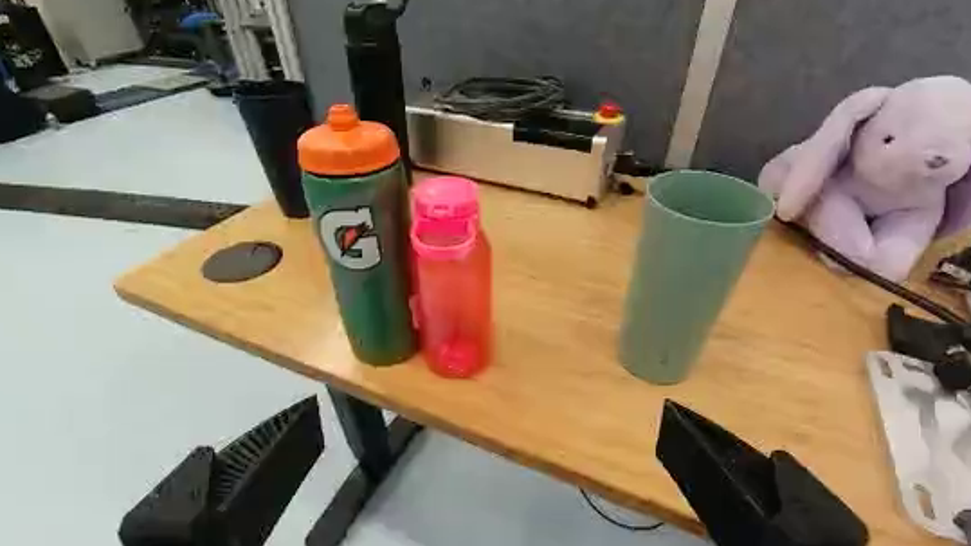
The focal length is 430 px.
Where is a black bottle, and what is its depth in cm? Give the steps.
Position in the image: (379, 65)
Edge pixels: (349, 69), (403, 70)
Size in pixels = √((403 − 349)² + (70 − 69)²) = 54 px
True size ≈ 6.8 cm
Distance from the camera = focal length × true size ÷ size in pixels = 430 × 6.8 ÷ 54 = 54.1 cm
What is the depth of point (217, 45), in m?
3.057
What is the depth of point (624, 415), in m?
0.348
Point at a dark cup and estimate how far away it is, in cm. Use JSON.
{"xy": [272, 139], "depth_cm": 49.2}
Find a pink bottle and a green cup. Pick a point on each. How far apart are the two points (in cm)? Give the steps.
Pink bottle: at (449, 278), depth ≈ 31.1 cm
Green cup: at (689, 278), depth ≈ 30.0 cm
Gap in the image plane ≈ 16.9 cm
Depth gap = 31.1 − 30.0 = 1.1 cm
Straight-line distance = √(gap in the image plane² + depth gap²) = √(16.9² + 1.1²) = 16.9 cm
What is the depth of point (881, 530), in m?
0.276
